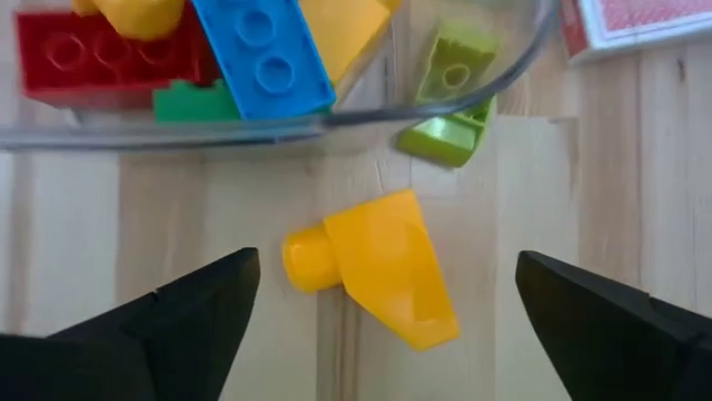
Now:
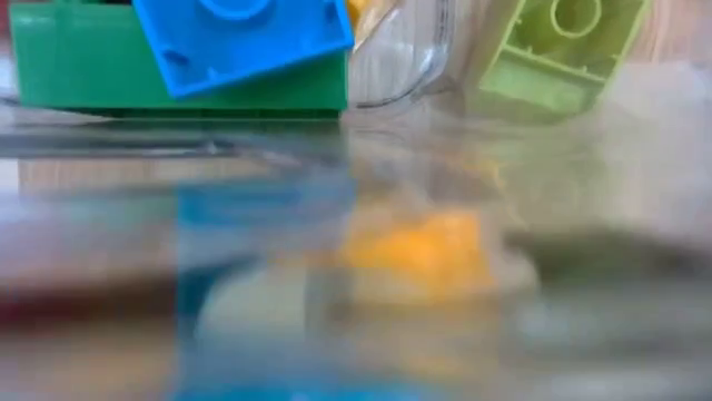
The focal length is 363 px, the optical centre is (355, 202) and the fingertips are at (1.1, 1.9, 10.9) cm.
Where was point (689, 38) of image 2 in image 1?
[544, 106]
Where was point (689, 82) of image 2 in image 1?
[546, 130]
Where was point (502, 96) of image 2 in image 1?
[423, 136]
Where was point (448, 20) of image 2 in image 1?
[390, 86]
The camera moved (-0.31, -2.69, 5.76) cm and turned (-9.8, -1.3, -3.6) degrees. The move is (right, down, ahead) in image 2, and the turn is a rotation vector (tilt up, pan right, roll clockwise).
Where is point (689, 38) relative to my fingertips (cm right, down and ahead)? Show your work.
Match in image 1: (544, 106)
Lens distortion: small
Corrected for the turn = (544, 106) rotated by (9.8, 1.3, 3.6) degrees = (575, 48)
Shift in x = 575 − 689 = -114 px
Pixels from centre = 575 − 355 = 220 px
Depth = (focal length × move right − pixels from centre × move ahead) ÷ shift = (363 × (-0.31) − 220 × 5.76) ÷ (-114) = (-112.53 − 1267.2) ÷ (-114) = -1379.73 ÷ (-114) = 12.1 cm
Right of the camera ≈ 11.3 cm
Down from the camera ≈ -5.5 cm
From the fingertips = (right, down, depth) − fingertips = (11.3, -5.5, 12.1) − (1.1, 1.9, 10.9) = (10.2, -7.4, 1.2) cm
If I closed now, would that point be between the fingertips? no
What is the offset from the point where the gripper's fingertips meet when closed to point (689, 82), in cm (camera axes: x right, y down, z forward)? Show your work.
Match in image 1: (546, 130)
Lens distortion: small
Corrected for the turn = (546, 130) rotated by (9.8, 1.3, 3.6) degrees = (573, 75)
Shift in x = 573 − 689 = -116 px
Pixels from centre = 573 − 355 = 218 px
Depth = (focal length × move right − pixels from centre × move ahead) ÷ shift = (363 × (-0.31) − 218 × 5.76) ÷ (-116) = (-112.53 − 1255.68) ÷ (-116) = -1368.21 ÷ (-116) = 11.8 cm
Right of the camera = (x − centre x) × depth ÷ focal length = (689 − 355) × 11.8 ÷ 363 = 10.9 cm
Down from the camera = (y − centre y) × depth ÷ focal length = (82 − 202) × 11.8 ÷ 363 = -3.9 cm
From the fingertips = (right, down, depth) − fingertips = (10.9, -3.9, 11.8) − (1.1, 1.9, 10.9) = (9.8, -5.8, 0.9) cm
If I closed now, would that point be between the fingertips? no
